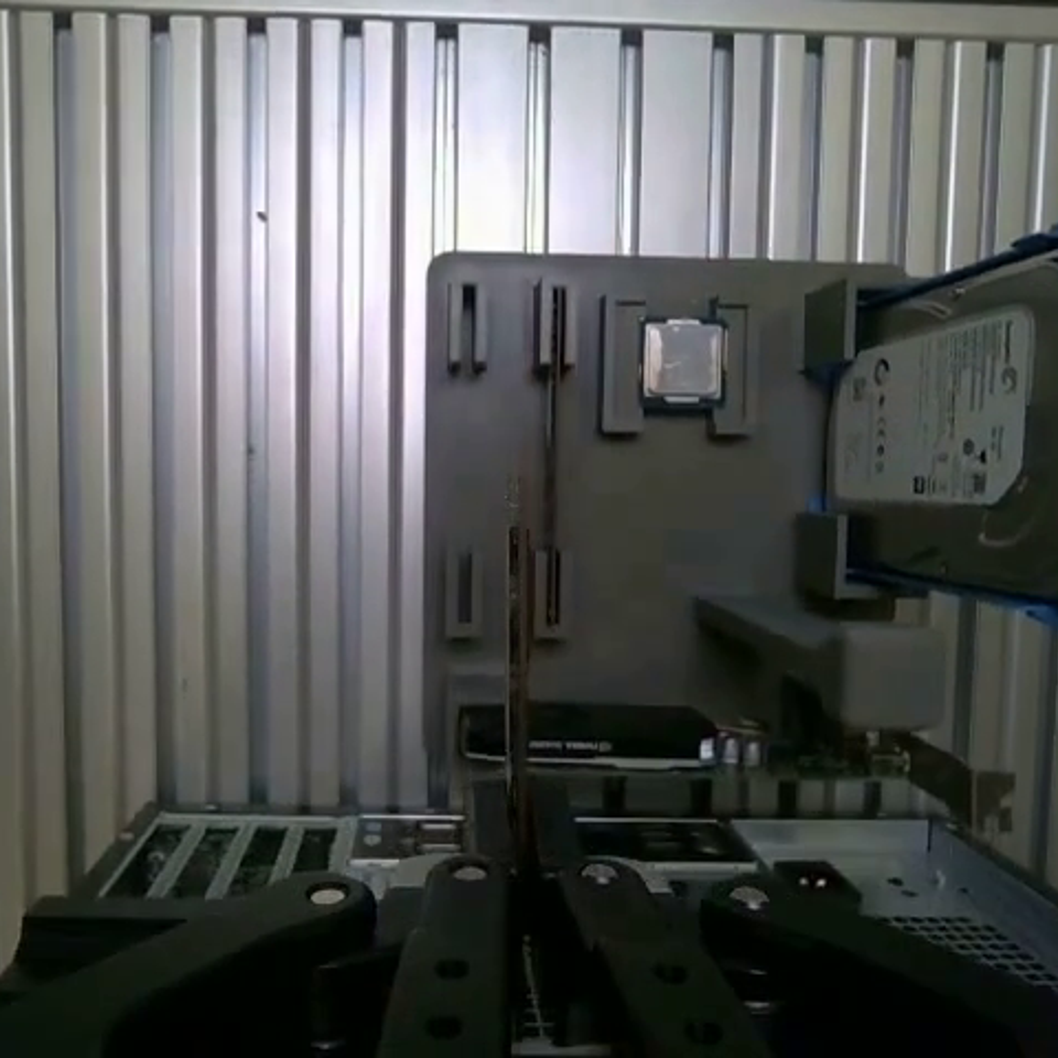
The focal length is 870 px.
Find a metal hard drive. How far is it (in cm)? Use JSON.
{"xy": [992, 417], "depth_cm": 26.5}
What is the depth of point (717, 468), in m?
0.368
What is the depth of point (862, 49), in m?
0.368
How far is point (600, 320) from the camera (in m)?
0.360
